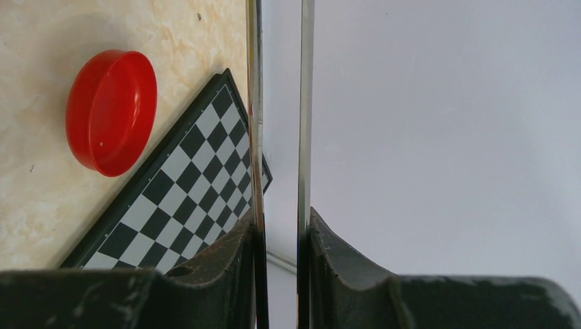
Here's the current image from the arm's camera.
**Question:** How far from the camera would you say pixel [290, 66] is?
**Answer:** approx. 48.7 cm

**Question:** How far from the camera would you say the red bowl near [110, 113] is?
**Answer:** approx. 27.8 cm

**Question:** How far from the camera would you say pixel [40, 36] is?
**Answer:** approx. 21.8 cm

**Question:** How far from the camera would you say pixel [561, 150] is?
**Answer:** approx. 38.5 cm

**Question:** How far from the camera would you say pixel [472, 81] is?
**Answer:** approx. 38.4 cm

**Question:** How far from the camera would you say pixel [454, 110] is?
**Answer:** approx. 41.3 cm

